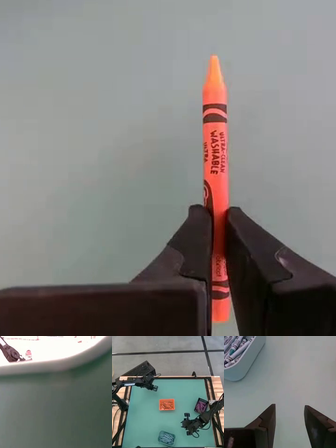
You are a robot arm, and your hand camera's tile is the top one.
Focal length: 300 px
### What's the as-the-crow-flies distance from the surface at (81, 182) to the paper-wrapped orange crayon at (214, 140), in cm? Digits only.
6.5

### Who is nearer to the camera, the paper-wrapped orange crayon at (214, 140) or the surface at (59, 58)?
paper-wrapped orange crayon at (214, 140)

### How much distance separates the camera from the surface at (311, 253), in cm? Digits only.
14.4

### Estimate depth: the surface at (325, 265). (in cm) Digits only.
14.5

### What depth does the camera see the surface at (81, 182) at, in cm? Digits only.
13.4

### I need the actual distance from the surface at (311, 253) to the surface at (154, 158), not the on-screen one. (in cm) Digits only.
9.0

